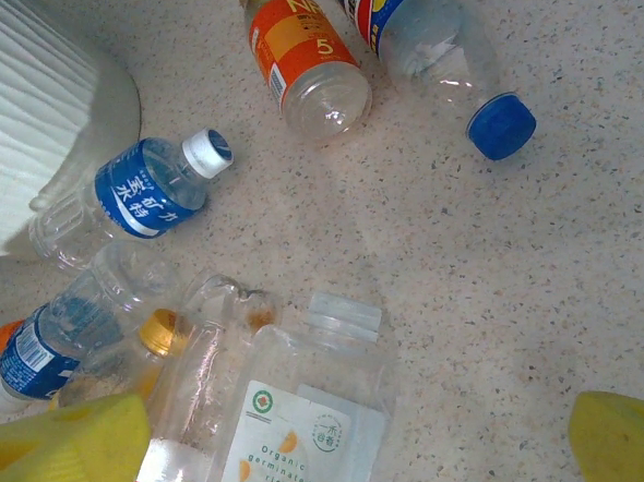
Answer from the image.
Sweeping your eyes right to left across the picture, which one do you see second, the blue-capped bottle at column 151, row 187 or the blue-labelled bottle at column 428, row 38?
a: the blue-capped bottle b: the blue-labelled bottle
a
If a scanner moves across this frame right to left, which of the blue-labelled bottle at column 428, row 38 or the blue-capped bottle at column 151, row 187 gets scanned earlier?
a: the blue-labelled bottle b: the blue-capped bottle
a
